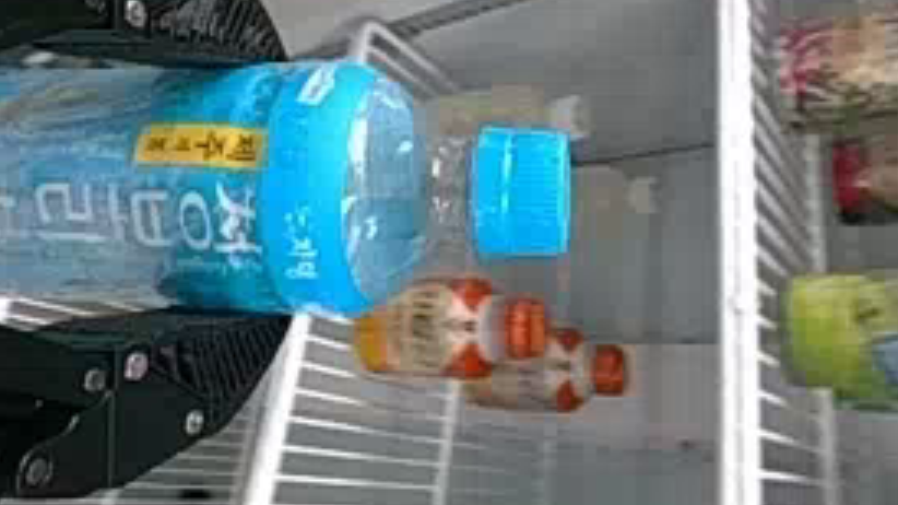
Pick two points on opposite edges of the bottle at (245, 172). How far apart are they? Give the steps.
Real size ≈ 5.6 cm
Opposite edges: (245, 70), (245, 309)
Size in the image = 309 − 70 = 239 px
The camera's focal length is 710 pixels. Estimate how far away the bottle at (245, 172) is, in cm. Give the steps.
Distance = focal length × real size ÷ size in the image = 710 × 5.6 ÷ 239 = 16.6 cm
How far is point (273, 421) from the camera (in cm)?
42.5
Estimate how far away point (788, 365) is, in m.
0.34
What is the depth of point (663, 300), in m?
0.69
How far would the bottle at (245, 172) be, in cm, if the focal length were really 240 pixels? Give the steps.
Distance = focal length × real size ÷ size in the image = 240 × 5.6 ÷ 239 = 5.6 cm
